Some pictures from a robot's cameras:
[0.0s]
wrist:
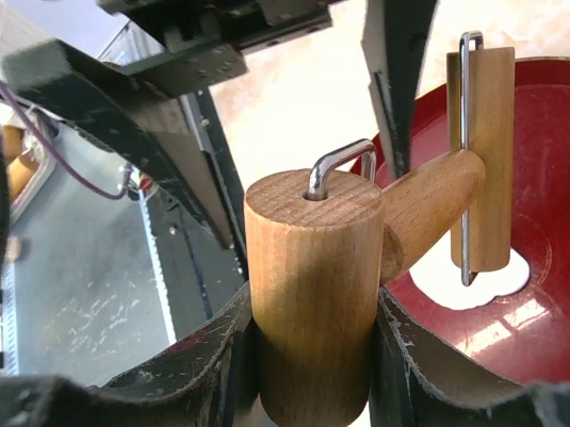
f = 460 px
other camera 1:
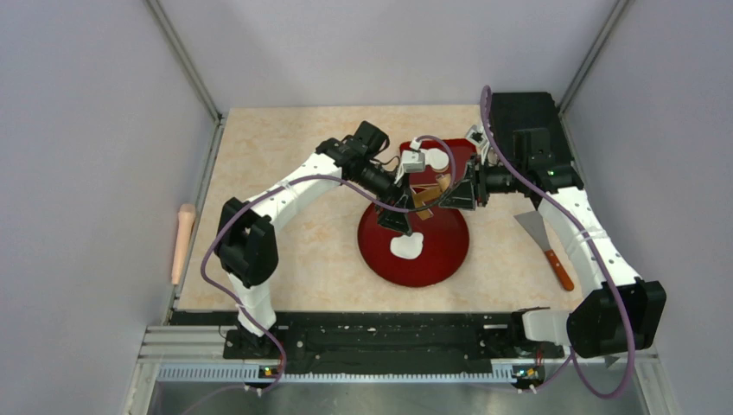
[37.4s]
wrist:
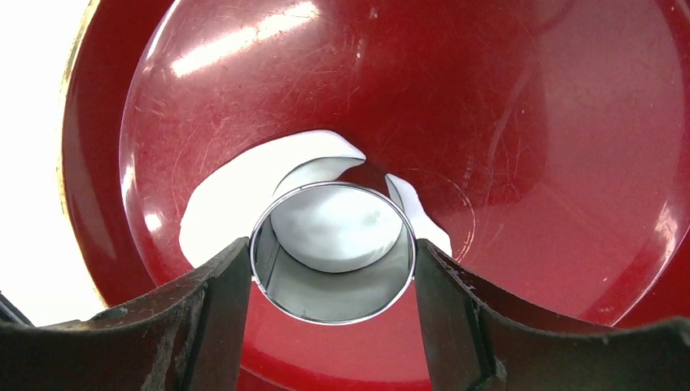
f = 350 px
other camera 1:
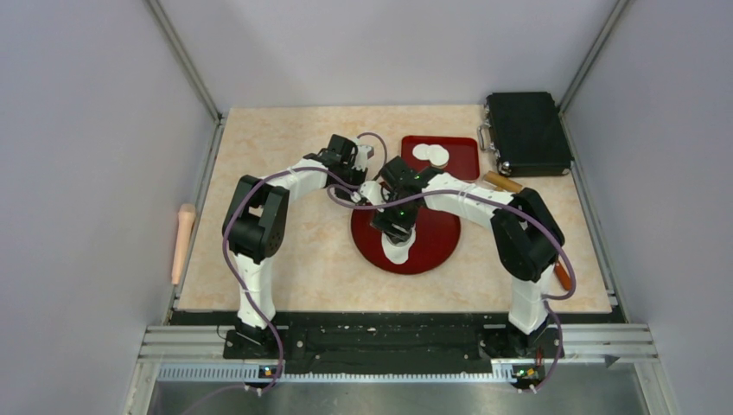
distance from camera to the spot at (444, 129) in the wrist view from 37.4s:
155 millimetres
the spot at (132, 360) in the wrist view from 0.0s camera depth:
577 millimetres
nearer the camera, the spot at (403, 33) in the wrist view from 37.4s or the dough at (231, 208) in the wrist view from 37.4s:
The spot at (403, 33) in the wrist view from 37.4s
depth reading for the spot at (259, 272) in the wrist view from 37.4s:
146 millimetres
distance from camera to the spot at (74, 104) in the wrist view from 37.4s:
132 millimetres
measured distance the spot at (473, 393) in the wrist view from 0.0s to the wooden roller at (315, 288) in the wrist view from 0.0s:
45 millimetres
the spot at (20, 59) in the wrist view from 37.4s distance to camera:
145 millimetres
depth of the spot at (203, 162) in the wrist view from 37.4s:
164 millimetres
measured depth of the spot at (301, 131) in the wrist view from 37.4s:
156 millimetres
